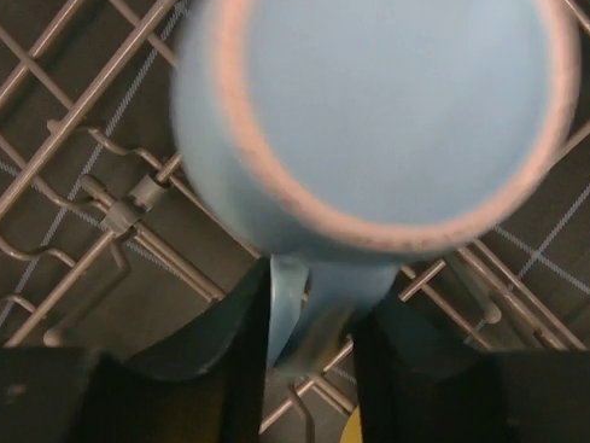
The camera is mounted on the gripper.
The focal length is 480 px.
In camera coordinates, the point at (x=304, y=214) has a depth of 7.0 cm.
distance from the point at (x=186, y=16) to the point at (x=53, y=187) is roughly 10.3 cm
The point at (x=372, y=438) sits 9.7 cm from the camera.
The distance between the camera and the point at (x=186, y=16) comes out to 20.5 cm.
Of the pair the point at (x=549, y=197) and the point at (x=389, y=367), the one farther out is the point at (x=549, y=197).
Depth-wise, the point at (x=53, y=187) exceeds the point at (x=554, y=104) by 16.2 cm.
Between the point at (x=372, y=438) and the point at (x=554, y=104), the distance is 7.2 cm.
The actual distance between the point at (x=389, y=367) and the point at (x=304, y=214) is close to 3.0 cm.
